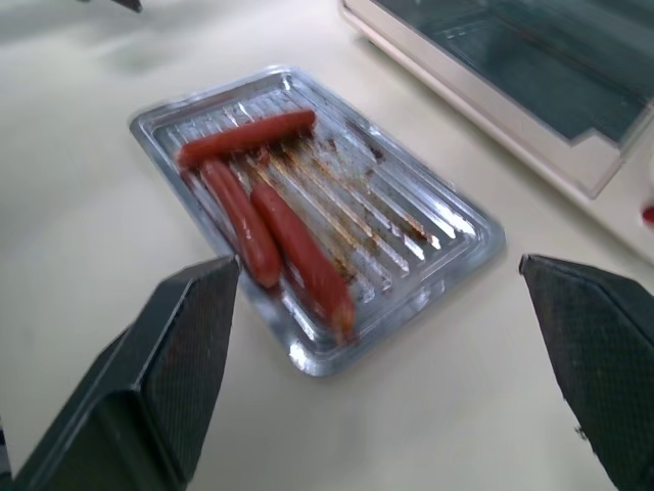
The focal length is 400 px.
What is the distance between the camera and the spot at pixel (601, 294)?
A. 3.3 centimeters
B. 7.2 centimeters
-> B
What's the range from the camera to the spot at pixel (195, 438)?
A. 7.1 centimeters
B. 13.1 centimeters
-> A
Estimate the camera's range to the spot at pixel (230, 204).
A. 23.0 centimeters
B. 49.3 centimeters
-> A
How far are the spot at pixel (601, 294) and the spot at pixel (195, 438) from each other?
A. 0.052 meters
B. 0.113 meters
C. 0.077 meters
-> C
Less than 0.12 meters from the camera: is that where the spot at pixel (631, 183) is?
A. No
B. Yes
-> A
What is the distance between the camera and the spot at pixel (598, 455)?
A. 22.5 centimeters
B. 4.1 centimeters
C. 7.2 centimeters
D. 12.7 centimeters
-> C
